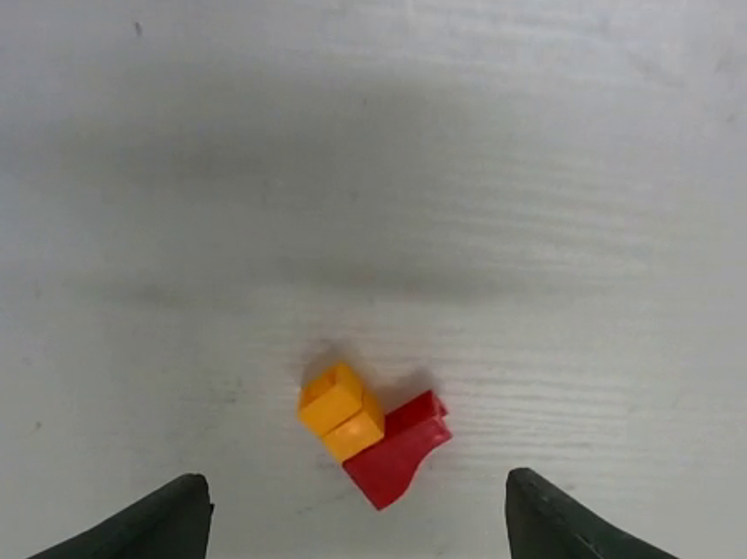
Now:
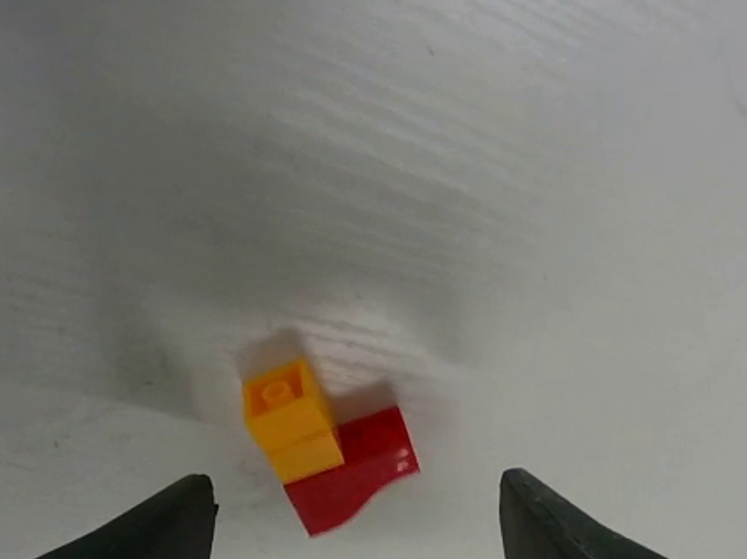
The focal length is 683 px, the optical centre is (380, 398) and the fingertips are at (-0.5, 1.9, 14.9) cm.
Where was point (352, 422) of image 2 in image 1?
[397, 409]
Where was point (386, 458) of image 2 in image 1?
[419, 430]
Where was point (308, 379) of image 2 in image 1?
[345, 372]
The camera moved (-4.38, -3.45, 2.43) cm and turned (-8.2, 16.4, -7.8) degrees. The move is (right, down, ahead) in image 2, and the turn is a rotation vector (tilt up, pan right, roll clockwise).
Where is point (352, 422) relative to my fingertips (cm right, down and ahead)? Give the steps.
Same point in image 1: (397, 409)
Lens distortion: small
Corrected for the turn = (397, 409) rotated by (8.2, -16.4, 7.8) degrees = (202, 298)
Shift in x = 202 - 352 = -150 px
Pixels from centre = 202 - 380 = -178 px
Depth = (focal length · move right - pixels from centre · move ahead) / shift = (683 · (-4.38) - (-178) · 2.43) / (-150) = (-2991.54 - (-432.54)) / (-150) = -2559 / (-150) = 17.1 cm
Right of the camera = (x - centre x) · depth / focal length = (352 - 380) · 17.1 / 683 = -0.7 cm
Down from the camera = (y - centre y) · depth / focal length = (422 - 398) · 17.1 / 683 = 0.6 cm
From the fingertips = (right, down, depth) - fingertips = (-0.7, 0.6, 17.1) - (-0.5, 1.9, 14.9) = (-0.2, -1.3, 2.2) cm
Between the fingers? no
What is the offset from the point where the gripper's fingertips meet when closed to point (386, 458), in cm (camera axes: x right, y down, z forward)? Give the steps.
Same point in image 1: (419, 430)
Lens distortion: small
Corrected for the turn = (419, 430) rotated by (8.2, -16.4, 7.8) degrees = (223, 323)
Shift in x = 223 - 386 = -163 px
Pixels from centre = 223 - 380 = -157 px
Depth = (focal length · move right - pixels from centre · move ahead) / shift = (683 · (-4.38) - (-157) · 2.43) / (-163) = (-2991.54 - (-381.51)) / (-163) = -2610.03 / (-163) = 16.0 cm
Right of the camera = (x - centre x) · depth / focal length = (386 - 380) · 16.0 / 683 = 0.1 cm
Down from the camera = (y - centre y) · depth / focal length = (458 - 398) · 16.0 / 683 = 1.4 cm
From the fingertips = (right, down, depth) - fingertips = (0.1, 1.4, 16.0) - (-0.5, 1.9, 14.9) = (0.6, -0.5, 1.1) cm
Between the fingers? maybe
